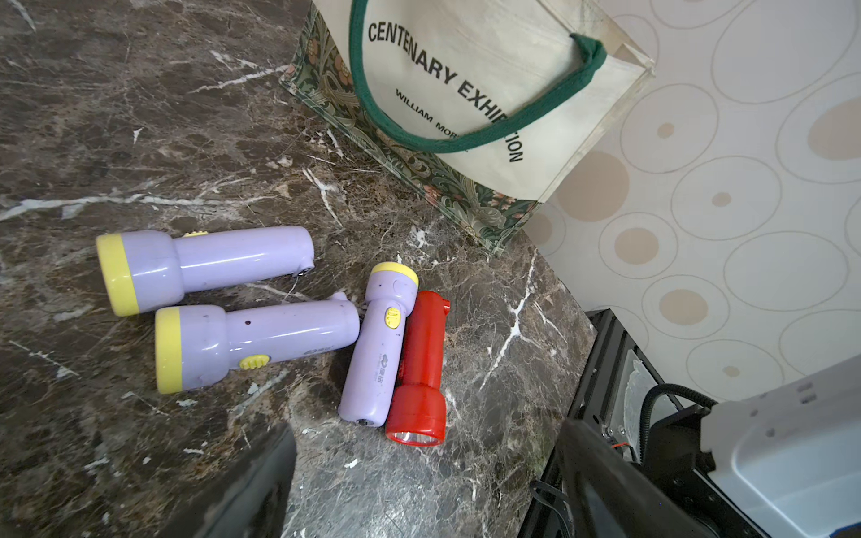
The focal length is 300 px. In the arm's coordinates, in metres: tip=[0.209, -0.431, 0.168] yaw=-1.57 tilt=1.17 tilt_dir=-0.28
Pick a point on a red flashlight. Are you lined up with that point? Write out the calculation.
Red flashlight: pixel (417, 415)
Where the gripper would land, going straight down: (302, 469)
Error right in the image ≈ 0.063 m
Error up in the image ≈ 0.031 m
Image right, in the arm's axes = (cos(yaw), sin(yaw)) = (cos(-1.57), sin(-1.57)) = (0.001, -1.000)
Image up, in the arm's axes = (-sin(yaw), cos(yaw)) = (1.000, 0.001)
Move = error right × image right + error up × image up = 0.063 × (0.001, -1.000) + 0.031 × (1.000, 0.001) = (0.031, -0.063) m
New position = tip + move = (0.209, -0.431) + (0.031, -0.063) = (0.240, -0.494) m
Distance to move = √(0.031² + (-0.063)²) = 0.070 m
Lined up (within 0.02 m)? 0.070 ≥ 0.02, so no
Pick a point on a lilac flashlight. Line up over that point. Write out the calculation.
Lilac flashlight: pixel (393, 283)
Where the gripper would land, going straight down: (302, 469)
Error right in the image ≈ 0.035 m
Error up in the image ≈ 0.124 m
Image right, in the arm's axes = (cos(yaw), sin(yaw)) = (cos(-1.57), sin(-1.57)) = (0.001, -1.000)
Image up, in the arm's axes = (-sin(yaw), cos(yaw)) = (1.000, 0.001)
Move = error right × image right + error up × image up = 0.035 × (0.001, -1.000) + 0.124 × (1.000, 0.001) = (0.124, -0.035) m
New position = tip + move = (0.209, -0.431) + (0.124, -0.035) = (0.333, -0.466) m
Distance to move = √(0.124² + (-0.035)²) = 0.129 m
Lined up to begin with (within 0.02 m)? 0.129 ≥ 0.02, so no
